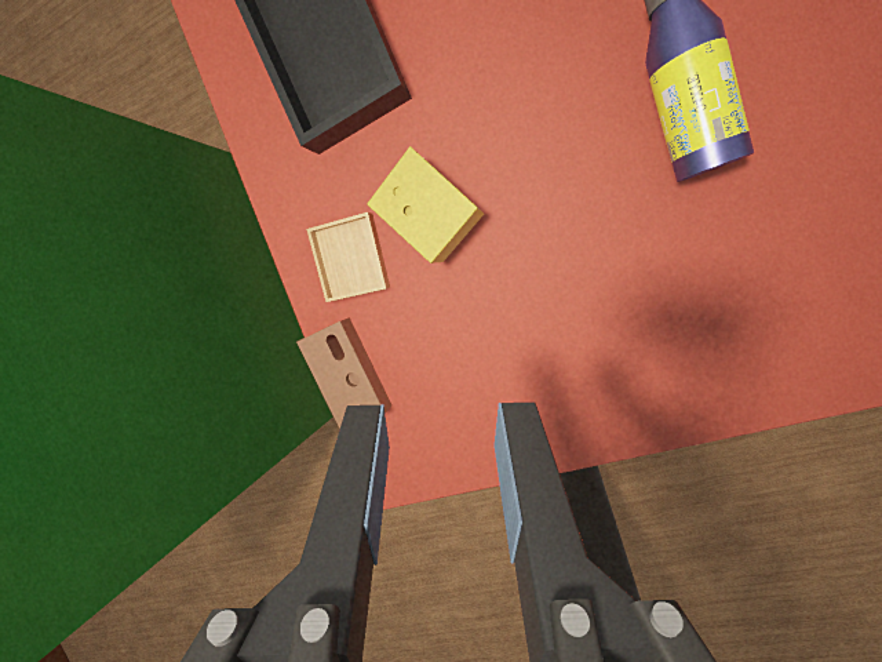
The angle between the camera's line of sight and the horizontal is 74°.
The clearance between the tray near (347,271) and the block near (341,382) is 0.020m.
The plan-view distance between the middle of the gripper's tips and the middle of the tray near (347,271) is 0.153m.
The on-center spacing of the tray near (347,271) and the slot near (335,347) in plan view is 0.085m.
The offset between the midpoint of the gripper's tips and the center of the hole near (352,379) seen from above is 0.159m.
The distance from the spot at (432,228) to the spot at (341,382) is 0.176m.
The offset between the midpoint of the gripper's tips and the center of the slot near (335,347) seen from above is 0.163m.
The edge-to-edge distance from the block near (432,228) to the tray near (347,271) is 0.014m.
